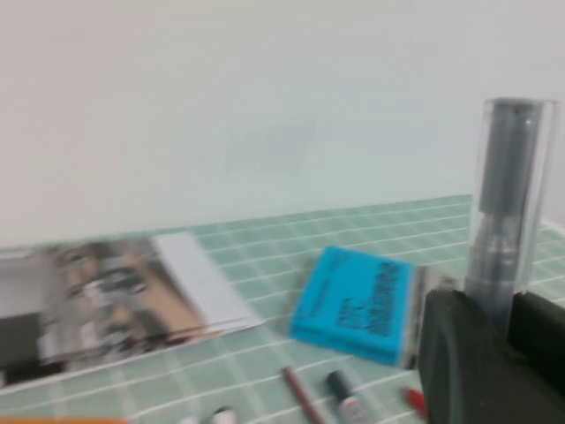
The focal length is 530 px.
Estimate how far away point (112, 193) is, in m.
0.65
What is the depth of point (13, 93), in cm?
54.8
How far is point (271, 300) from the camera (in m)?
0.58
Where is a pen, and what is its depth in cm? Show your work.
Position in the image: (508, 190)
Edge pixels: (494, 317), (522, 99)
Apparent size = √((522 − 494)² + (317 − 99)²) = 220 px
True size ≈ 4.2 cm
Depth = focal length × true size ÷ apparent size = 530 × 4.2 ÷ 220 = 10.1 cm
